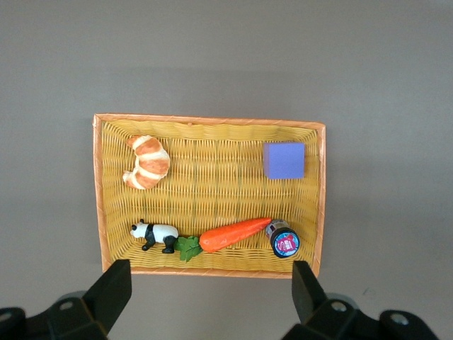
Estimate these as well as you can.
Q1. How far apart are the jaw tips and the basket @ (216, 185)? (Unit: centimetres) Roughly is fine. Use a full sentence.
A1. From the end effector fingertips to the basket @ (216, 185) it is 37 cm.

